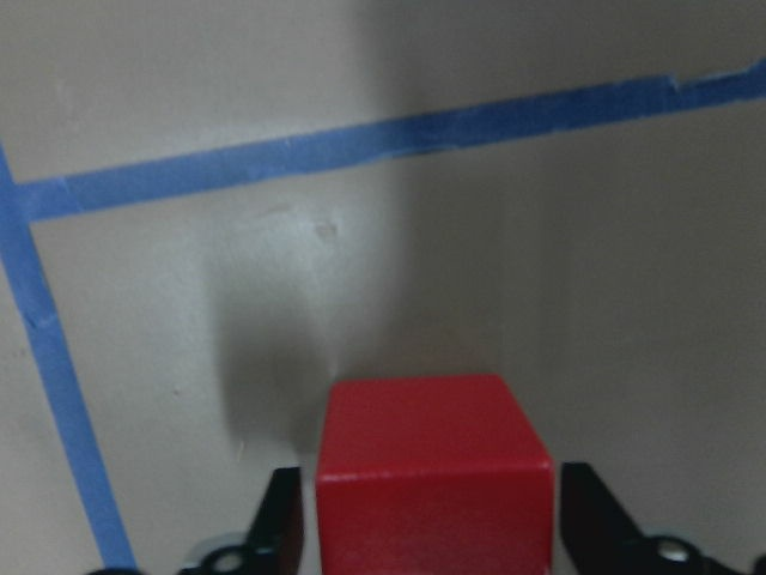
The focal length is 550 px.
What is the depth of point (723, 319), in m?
0.17
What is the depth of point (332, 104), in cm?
14.8
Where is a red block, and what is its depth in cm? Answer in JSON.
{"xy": [435, 473], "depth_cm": 12.1}
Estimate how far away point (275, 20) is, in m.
0.14
